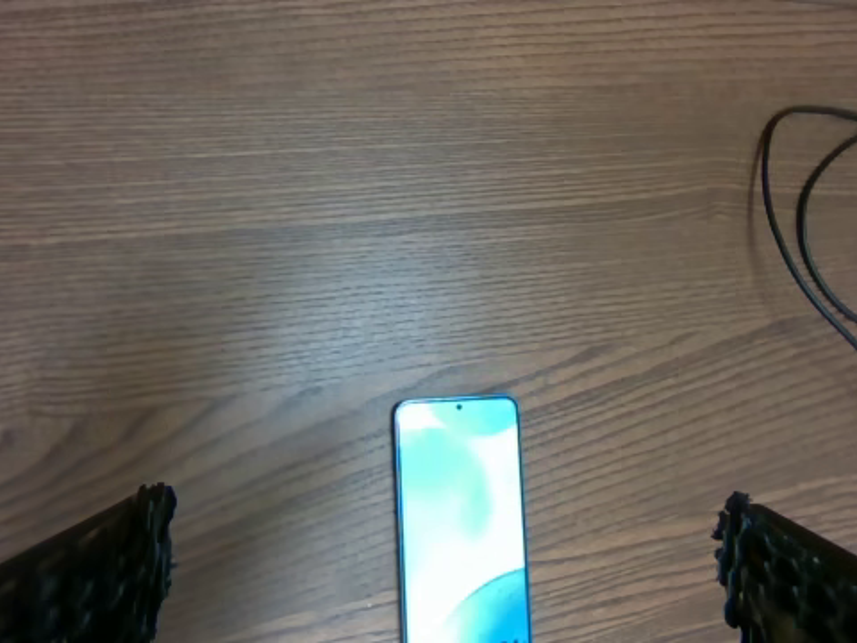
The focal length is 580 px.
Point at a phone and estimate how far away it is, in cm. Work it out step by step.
Location: (463, 570)
Edge pixels: (399, 523), (524, 518)
Size in pixels = sqrt((524 - 399)^2 + (523 - 518)^2) = 125 px
Physical size: about 7.4 cm
Depth = focal length * physical size / size in pixels = 580 * 7.4 / 125 = 34.3 cm
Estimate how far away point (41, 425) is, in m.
0.282
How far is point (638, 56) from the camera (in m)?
0.416
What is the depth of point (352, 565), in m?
0.318
